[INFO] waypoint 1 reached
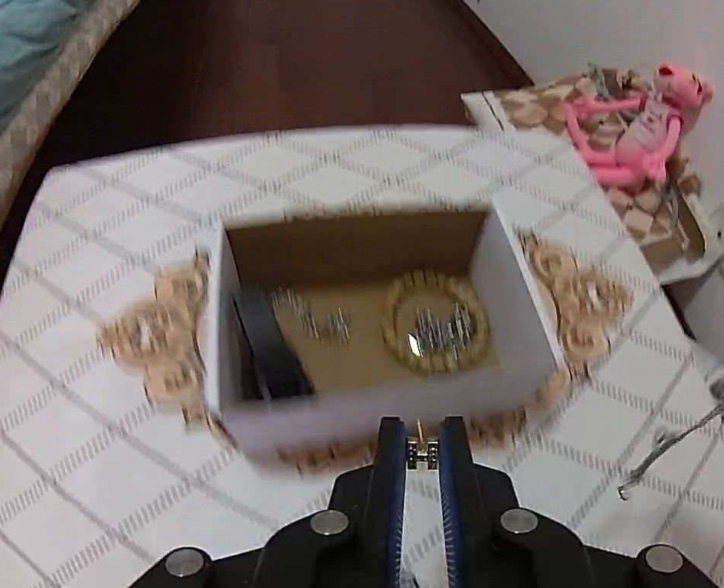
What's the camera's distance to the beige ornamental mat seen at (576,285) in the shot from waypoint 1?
approx. 34.6cm
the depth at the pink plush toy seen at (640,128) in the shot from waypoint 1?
approx. 70.4cm
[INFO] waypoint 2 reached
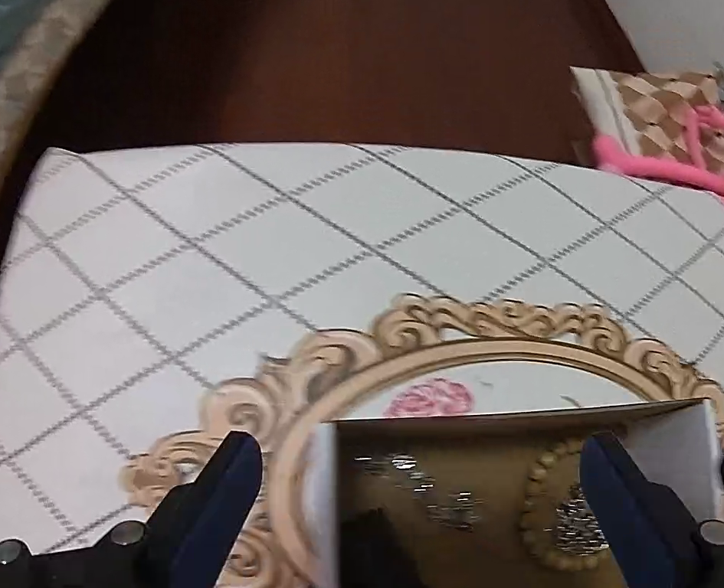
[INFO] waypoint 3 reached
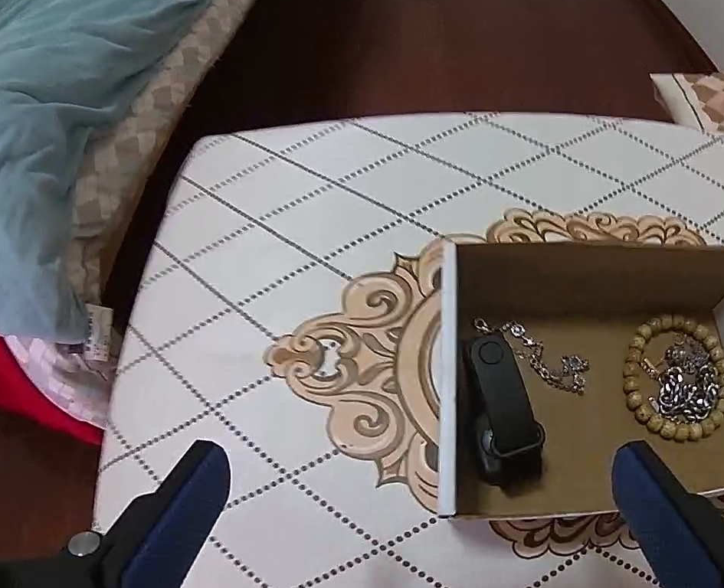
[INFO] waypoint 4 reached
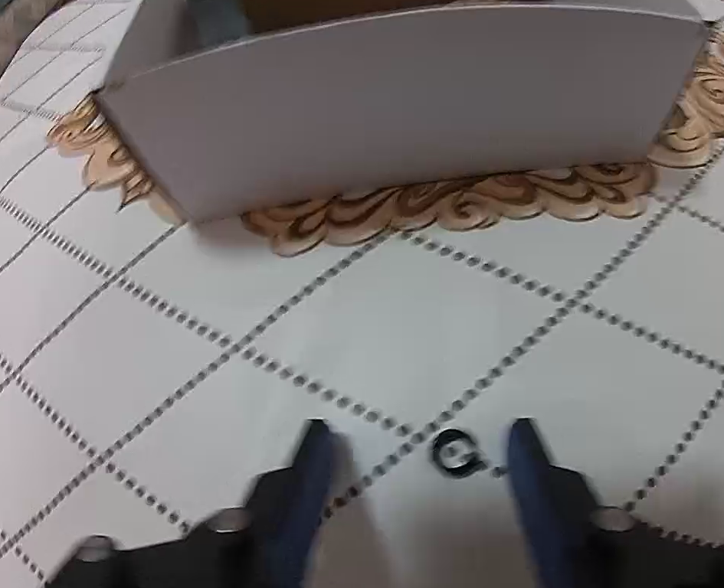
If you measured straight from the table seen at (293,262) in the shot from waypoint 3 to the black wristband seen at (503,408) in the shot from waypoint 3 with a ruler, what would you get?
approx. 17.1cm
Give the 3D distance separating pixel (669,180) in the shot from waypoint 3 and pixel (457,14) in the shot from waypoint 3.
approx. 122.7cm
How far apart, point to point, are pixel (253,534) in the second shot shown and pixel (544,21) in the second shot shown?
approx. 137.1cm
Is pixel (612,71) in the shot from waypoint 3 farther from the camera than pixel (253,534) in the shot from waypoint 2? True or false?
true
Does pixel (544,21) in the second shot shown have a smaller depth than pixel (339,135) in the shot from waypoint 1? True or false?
false
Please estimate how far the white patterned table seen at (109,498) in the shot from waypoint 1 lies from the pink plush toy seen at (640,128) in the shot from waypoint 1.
approx. 91.0cm
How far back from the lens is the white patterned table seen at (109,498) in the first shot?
approx. 23.7cm
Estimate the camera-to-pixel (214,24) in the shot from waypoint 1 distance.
approx. 152.7cm
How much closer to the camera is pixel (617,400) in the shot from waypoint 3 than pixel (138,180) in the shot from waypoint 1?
16.7cm
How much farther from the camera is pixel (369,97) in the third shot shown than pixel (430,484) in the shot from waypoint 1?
81.1cm
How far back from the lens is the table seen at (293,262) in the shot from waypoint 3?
approx. 30.3cm
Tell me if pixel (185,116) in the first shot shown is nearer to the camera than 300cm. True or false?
true
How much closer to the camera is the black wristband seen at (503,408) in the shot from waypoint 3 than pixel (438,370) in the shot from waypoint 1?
10.8cm
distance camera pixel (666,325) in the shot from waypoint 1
approx. 32.8cm
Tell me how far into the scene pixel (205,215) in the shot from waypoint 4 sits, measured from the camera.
approx. 16.1cm
